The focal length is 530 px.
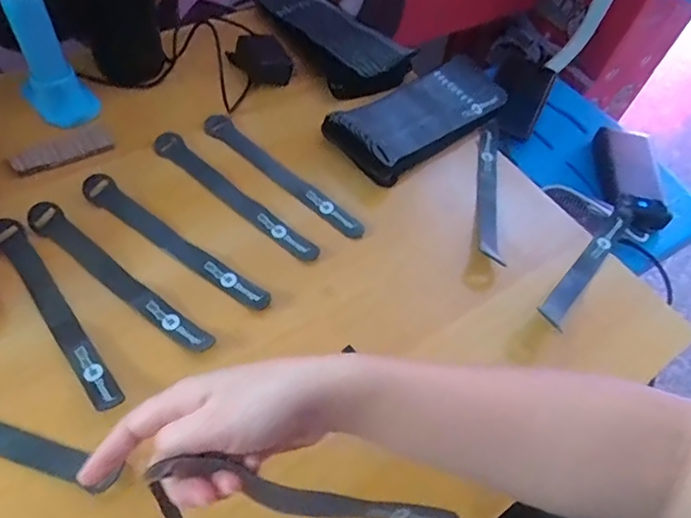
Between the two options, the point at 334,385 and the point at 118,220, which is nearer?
the point at 334,385

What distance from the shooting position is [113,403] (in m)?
0.361

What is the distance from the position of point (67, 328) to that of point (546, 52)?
147.8 centimetres

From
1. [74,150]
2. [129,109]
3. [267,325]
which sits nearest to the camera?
[267,325]

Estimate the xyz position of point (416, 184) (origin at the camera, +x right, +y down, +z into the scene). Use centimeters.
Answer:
(7.3, -7.7, 54.7)

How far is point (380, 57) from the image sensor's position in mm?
666

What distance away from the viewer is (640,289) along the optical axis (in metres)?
0.526

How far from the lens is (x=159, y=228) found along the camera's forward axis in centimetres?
47.3

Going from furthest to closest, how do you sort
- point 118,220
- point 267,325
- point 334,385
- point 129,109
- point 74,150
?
1. point 129,109
2. point 74,150
3. point 118,220
4. point 267,325
5. point 334,385

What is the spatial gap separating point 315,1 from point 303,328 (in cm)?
51.5

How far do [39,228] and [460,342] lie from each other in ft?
1.230

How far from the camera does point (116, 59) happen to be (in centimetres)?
60.6

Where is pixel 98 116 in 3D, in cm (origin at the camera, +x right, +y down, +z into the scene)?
(-26.1, -15.0, 56.2)

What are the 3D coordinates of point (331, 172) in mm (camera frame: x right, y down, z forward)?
(-14, -90, 551)

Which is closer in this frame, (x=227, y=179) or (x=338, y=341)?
(x=338, y=341)

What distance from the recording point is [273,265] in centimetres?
46.3

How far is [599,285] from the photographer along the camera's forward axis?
0.516m

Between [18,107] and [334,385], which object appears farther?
[18,107]

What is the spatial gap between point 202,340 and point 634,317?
403 mm

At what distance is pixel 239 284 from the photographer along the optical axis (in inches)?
17.54

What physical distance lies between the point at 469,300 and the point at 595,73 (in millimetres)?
1113

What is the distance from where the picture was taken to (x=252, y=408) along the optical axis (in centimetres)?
27.5

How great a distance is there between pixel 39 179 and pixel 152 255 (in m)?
0.139
